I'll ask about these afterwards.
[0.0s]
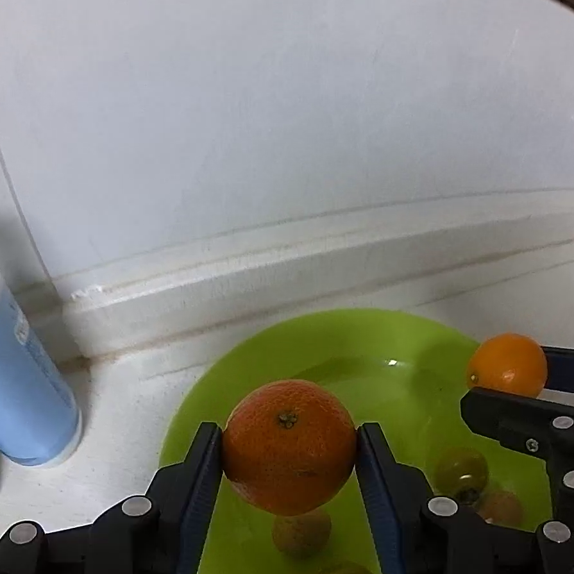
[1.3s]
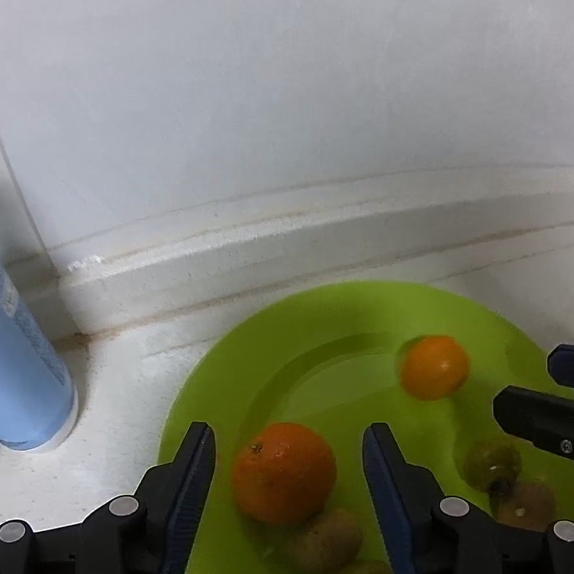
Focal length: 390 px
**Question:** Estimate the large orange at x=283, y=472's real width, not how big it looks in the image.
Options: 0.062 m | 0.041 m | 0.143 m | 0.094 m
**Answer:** 0.041 m

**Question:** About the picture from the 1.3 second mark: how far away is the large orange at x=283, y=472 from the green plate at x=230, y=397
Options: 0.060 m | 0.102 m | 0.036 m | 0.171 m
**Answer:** 0.060 m

